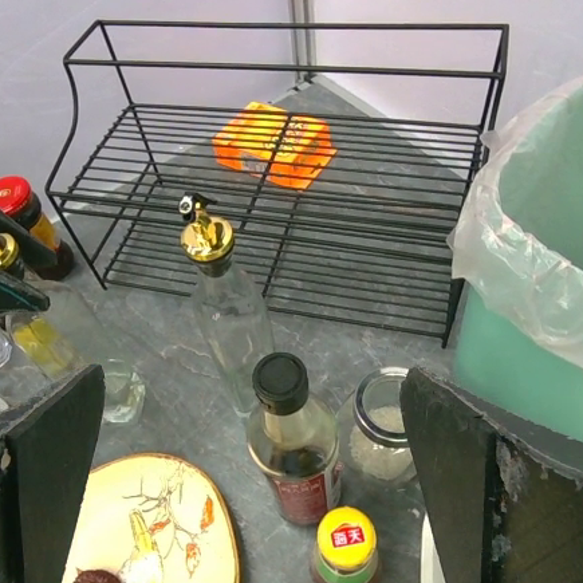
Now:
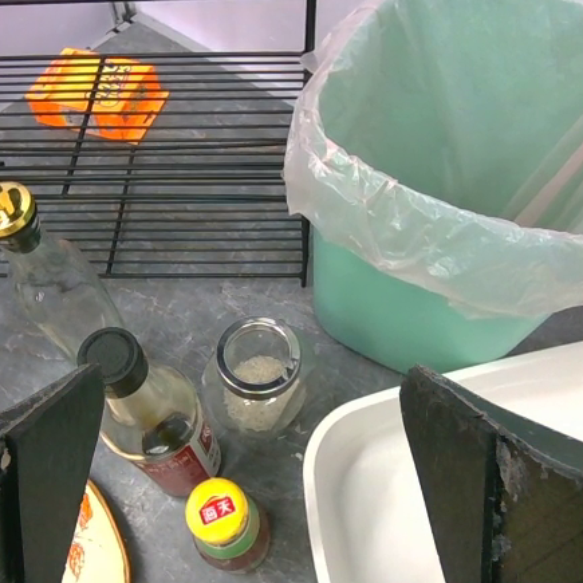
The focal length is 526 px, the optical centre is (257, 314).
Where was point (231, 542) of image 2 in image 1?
[353, 571]
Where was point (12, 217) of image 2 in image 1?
[214, 247]
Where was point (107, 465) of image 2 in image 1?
[232, 479]
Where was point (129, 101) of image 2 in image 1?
[301, 154]
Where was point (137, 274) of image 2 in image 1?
[285, 309]
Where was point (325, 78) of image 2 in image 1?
[507, 158]
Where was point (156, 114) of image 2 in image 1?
[322, 168]
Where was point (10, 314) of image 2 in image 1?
[169, 326]
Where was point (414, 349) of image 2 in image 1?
[556, 429]
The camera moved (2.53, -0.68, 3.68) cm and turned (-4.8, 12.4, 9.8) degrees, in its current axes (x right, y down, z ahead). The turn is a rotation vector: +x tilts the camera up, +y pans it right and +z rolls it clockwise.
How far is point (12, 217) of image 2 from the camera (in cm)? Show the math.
Same point in image 1: (214, 247)
Lens distortion: small
Without the rotation = (214, 247) rotated by (4.8, -12.4, -9.8) degrees = (79, 217)
Disparity in x = 79 - 12 = 67 px
Pixels from centre = 79 - 257 = -178 px
Depth = (focal length * move right - pixels from centre * move ahead) / disparity = (526 * 2.53 - (-178) * 3.68) / 67 = (1330.78 - (-655.04)) / 67 = 1985.82 / 67 = 29.6 cm
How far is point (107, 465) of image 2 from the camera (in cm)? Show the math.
Same point in image 1: (232, 479)
Lens distortion: small
Without the rotation = (232, 479) rotated by (4.8, -12.4, -9.8) degrees = (143, 447)
Disparity in x = 143 - 107 = 36 px
Pixels from centre = 143 - 257 = -114 px
Depth = (focal length * move right - pixels from centre * move ahead) / disparity = (526 * 2.53 - (-114) * 3.68) / 36 = (1330.78 - (-419.52)) / 36 = 1750.3 / 36 = 48.6 cm
